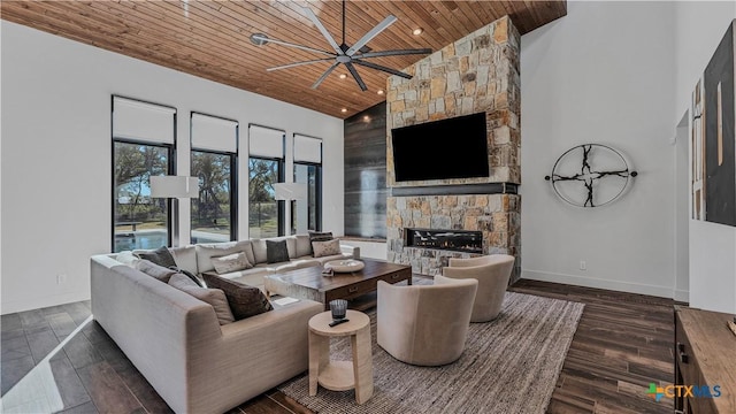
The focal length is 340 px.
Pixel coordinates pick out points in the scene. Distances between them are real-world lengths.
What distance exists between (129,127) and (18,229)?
183 cm

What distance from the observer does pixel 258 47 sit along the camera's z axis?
195 inches

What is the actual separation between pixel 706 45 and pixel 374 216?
5.94m

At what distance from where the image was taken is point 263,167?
677 cm

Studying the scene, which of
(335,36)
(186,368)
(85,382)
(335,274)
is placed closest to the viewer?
(186,368)

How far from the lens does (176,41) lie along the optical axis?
4.57 meters

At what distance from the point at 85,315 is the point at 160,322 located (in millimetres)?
2658

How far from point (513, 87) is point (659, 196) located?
2570 mm

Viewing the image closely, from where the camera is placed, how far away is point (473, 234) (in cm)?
564

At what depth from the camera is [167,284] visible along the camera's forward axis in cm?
241

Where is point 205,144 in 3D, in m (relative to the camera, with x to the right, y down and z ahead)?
(-2.79, -1.08, 5.78)

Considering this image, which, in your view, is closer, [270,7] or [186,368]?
[186,368]

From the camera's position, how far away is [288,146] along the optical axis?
7086mm

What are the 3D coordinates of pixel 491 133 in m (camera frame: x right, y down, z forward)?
(1.98, -1.17, 5.39)

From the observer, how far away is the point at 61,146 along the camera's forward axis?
14.2ft

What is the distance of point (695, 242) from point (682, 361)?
2.47 m

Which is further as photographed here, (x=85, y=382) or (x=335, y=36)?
(x=335, y=36)

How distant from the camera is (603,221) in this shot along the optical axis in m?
5.05

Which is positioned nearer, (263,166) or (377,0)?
(377,0)

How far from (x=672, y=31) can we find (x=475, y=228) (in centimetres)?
366

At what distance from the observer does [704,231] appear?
2.72m

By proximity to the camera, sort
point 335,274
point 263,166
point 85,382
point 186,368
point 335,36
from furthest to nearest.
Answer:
point 263,166 → point 335,36 → point 335,274 → point 85,382 → point 186,368

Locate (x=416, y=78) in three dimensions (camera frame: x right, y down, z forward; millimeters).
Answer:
(906, -2378, 6242)
